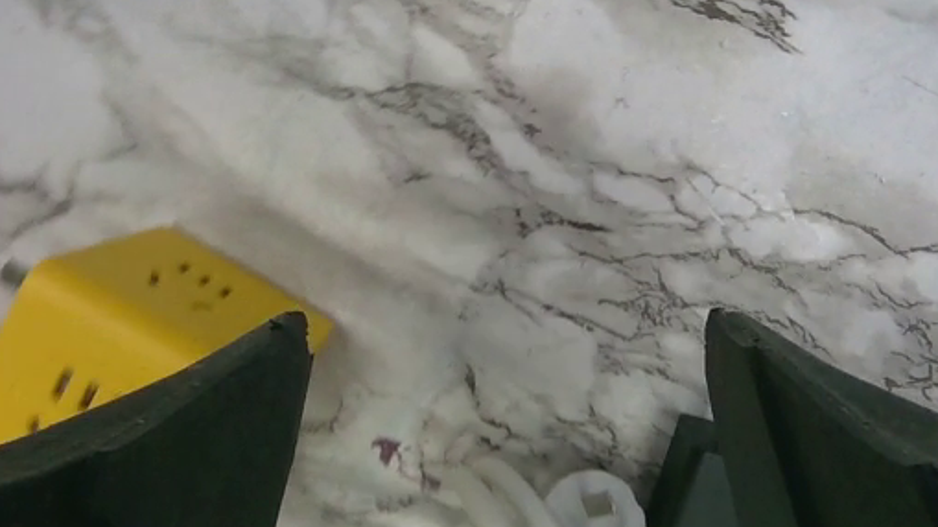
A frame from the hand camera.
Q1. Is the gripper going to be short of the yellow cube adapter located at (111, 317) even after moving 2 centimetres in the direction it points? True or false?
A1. false

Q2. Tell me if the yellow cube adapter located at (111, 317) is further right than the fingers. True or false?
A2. false

